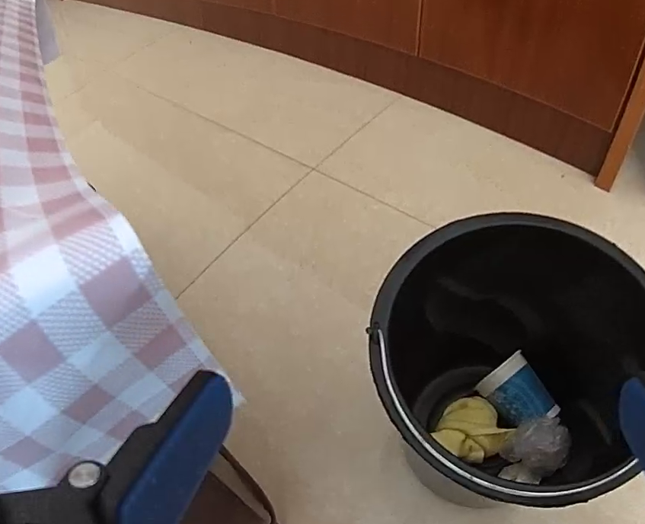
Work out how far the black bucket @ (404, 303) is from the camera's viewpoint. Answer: 36cm or so.
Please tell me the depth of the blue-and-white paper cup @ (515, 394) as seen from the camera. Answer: Around 45cm.
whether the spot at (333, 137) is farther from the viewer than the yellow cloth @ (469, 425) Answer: yes
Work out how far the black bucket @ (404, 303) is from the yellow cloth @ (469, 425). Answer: Just about 19cm.
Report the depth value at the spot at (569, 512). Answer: It's about 42cm away.
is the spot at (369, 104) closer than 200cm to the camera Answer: yes
